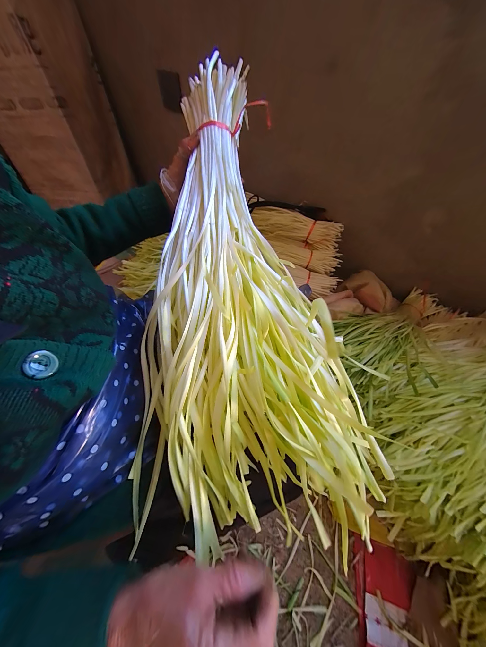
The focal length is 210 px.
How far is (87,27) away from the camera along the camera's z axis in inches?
27.68

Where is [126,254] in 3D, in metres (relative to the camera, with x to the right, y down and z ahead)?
(-0.452, -0.269, 0.821)

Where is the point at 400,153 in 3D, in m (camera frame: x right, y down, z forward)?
(0.403, -0.438, 0.545)

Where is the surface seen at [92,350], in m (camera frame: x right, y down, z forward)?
(-0.154, 0.027, 0.217)

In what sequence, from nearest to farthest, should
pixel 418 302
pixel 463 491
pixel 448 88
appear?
pixel 463 491 → pixel 448 88 → pixel 418 302

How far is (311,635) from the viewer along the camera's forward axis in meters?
0.388

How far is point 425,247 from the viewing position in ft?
2.191

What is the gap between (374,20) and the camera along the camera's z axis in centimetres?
40.3

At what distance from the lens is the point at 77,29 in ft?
2.190

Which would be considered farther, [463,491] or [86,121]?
[86,121]

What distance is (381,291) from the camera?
674mm

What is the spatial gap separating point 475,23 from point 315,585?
1.081m

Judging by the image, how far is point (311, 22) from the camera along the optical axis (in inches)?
17.81

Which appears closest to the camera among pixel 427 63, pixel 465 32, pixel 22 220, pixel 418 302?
pixel 22 220

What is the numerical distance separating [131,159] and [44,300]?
992 millimetres

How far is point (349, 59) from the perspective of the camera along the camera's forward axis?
47.2 cm

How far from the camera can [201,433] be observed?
24.3cm

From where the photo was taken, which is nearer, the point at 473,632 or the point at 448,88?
the point at 473,632

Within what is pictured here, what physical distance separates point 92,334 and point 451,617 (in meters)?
0.748

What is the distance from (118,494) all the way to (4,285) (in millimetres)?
279

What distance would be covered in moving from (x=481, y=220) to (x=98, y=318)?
2.969 ft

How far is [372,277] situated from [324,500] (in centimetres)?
64.8

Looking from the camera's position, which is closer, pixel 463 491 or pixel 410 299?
pixel 463 491
